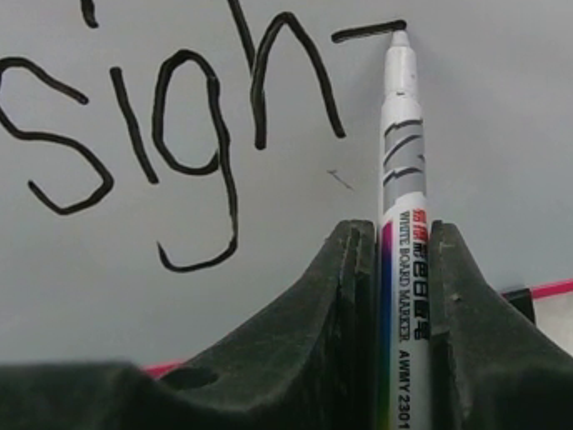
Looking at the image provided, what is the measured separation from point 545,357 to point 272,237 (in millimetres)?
162

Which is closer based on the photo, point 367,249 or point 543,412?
point 543,412

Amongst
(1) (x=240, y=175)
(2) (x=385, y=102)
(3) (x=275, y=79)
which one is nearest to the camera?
(2) (x=385, y=102)

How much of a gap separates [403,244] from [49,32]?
0.112m

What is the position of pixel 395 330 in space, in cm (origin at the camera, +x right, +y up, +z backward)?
(1.8, -1.8, -11.6)

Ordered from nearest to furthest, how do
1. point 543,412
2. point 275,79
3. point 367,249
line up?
point 543,412, point 367,249, point 275,79

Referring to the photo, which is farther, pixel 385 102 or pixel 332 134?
pixel 332 134

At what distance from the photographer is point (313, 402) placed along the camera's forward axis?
0.230 feet

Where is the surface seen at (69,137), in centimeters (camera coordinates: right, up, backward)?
(-5.8, 2.2, -21.3)

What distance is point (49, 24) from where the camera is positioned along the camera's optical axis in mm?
191

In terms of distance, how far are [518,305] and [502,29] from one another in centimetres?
10.9

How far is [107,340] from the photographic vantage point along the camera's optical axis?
267 mm

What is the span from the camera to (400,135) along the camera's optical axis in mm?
157

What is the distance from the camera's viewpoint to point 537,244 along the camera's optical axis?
0.780 feet

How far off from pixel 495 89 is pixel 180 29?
87 mm

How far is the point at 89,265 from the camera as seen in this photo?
0.244 m

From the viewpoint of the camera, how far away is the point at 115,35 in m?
0.192

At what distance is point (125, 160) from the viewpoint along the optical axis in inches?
8.58

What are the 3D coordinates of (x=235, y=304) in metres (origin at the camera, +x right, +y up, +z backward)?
(-0.016, -0.029, -0.255)

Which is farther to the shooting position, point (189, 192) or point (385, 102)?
point (189, 192)

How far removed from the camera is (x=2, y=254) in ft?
0.792

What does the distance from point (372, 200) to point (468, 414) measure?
0.614ft
